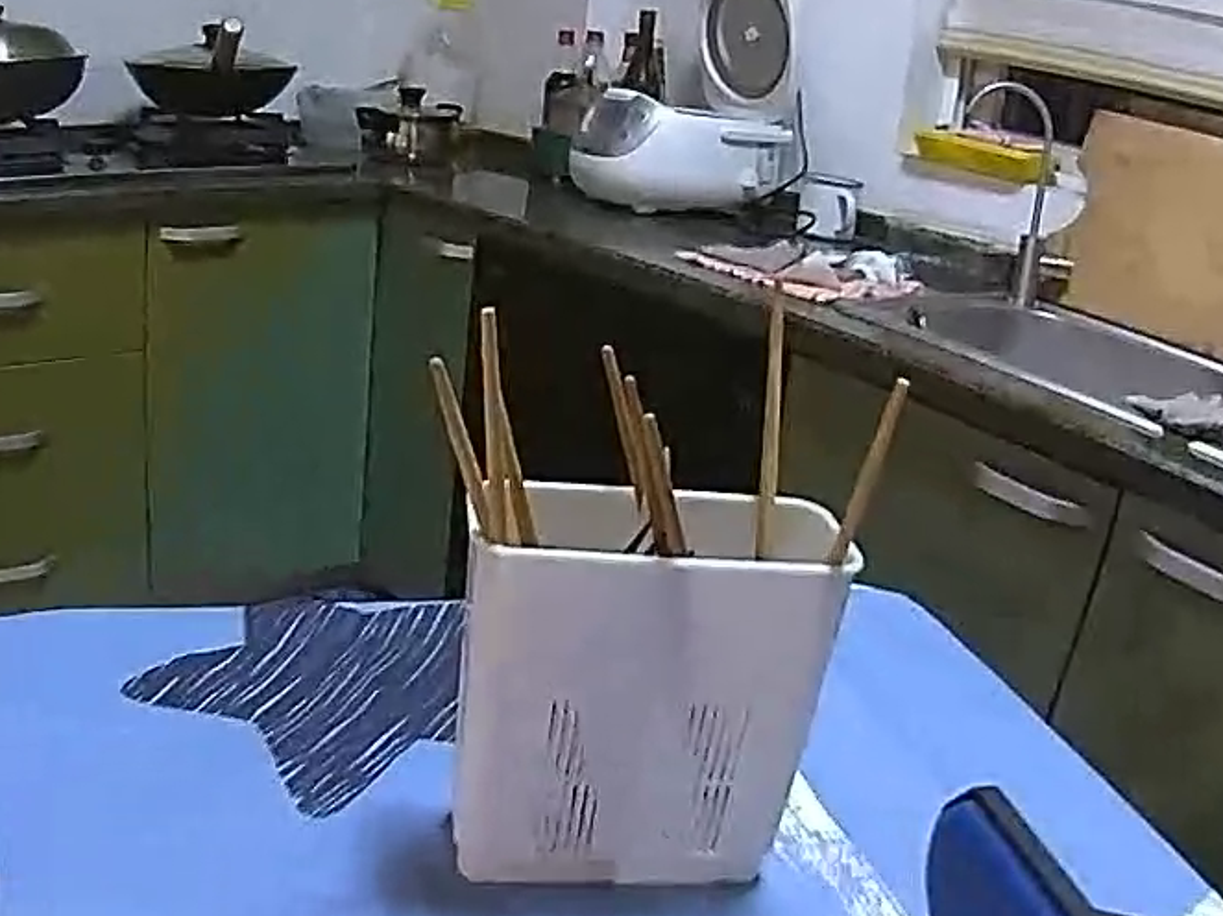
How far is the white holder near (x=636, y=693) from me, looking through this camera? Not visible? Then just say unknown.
The camera is separated from the white holder near (x=636, y=693) by 41 centimetres.
